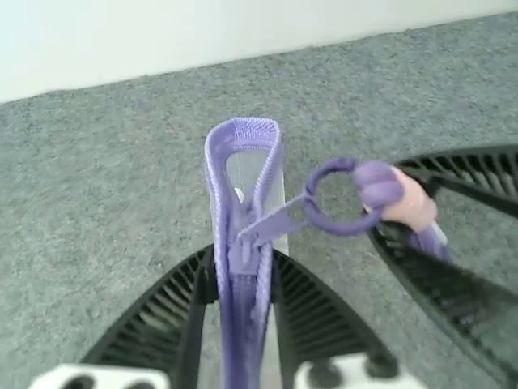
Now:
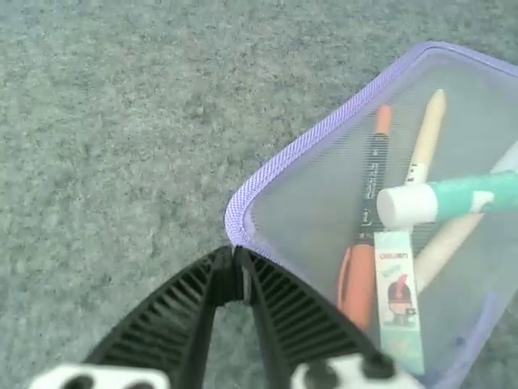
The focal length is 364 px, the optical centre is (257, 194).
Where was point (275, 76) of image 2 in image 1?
[206, 221]
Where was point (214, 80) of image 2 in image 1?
[163, 235]
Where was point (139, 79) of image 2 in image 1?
[111, 246]
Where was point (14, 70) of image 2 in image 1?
[20, 259]
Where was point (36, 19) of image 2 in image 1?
[22, 209]
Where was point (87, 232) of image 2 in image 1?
hidden
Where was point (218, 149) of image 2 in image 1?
hidden
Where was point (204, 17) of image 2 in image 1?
[147, 178]
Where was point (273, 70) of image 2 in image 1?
[204, 215]
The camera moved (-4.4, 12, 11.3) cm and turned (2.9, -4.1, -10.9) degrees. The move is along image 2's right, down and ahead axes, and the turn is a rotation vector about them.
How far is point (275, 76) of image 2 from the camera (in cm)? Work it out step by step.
In image 1: (206, 221)
Lens distortion: small
With the camera's turn undone = (206, 221) rotated by (-2.9, 4.1, 10.9) degrees = (226, 232)
Shift in y = 232 - 76 = 156 px
Pixels from centre = 232 - 194 = 38 px
Depth = (focal length × move down - pixels from centre × move ahead) / shift = (364 × 12 - 38 × 11.3) / 156 = (4368 - 429.4) / 156 = 3938.6 / 156 = 25.2 cm
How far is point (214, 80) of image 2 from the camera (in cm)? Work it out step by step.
In image 1: (163, 235)
Lens distortion: small
With the camera's turn undone = (163, 235) rotated by (-2.9, 4.1, 10.9) degrees = (182, 237)
Shift in y = 237 - 80 = 157 px
Pixels from centre = 237 - 194 = 43 px
Depth = (focal length × move down - pixels from centre × move ahead) / shift = (364 × 12 - 43 × 11.3) / 157 = (4368 - 485.9) / 157 = 3882.1 / 157 = 24.7 cm
